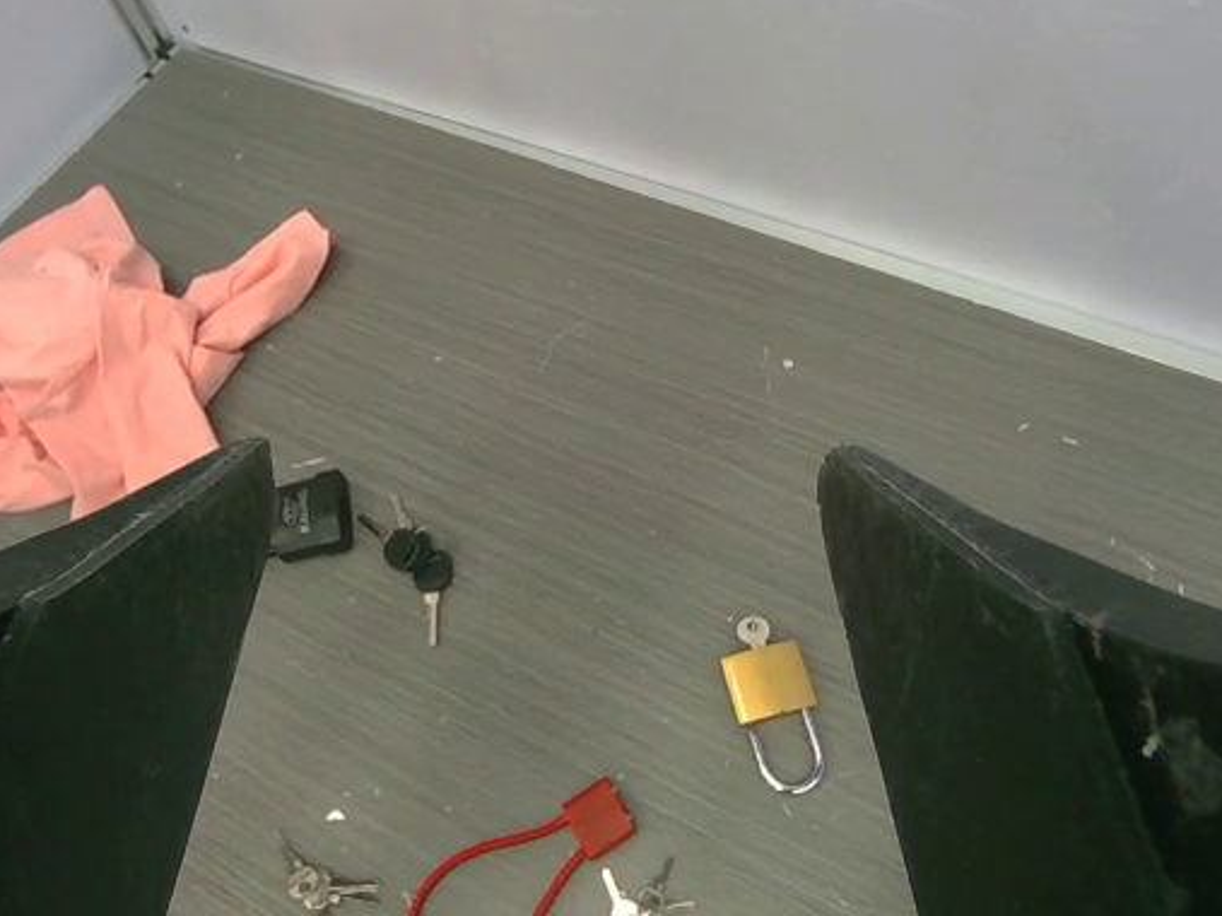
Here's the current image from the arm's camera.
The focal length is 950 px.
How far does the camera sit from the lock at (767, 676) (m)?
0.561 meters.

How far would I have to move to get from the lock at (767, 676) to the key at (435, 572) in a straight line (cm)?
22.2 centimeters.

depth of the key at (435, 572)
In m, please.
0.630 meters.

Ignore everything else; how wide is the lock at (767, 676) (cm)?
4.7 centimeters.

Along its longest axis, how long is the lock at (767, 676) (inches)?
4.1 inches.

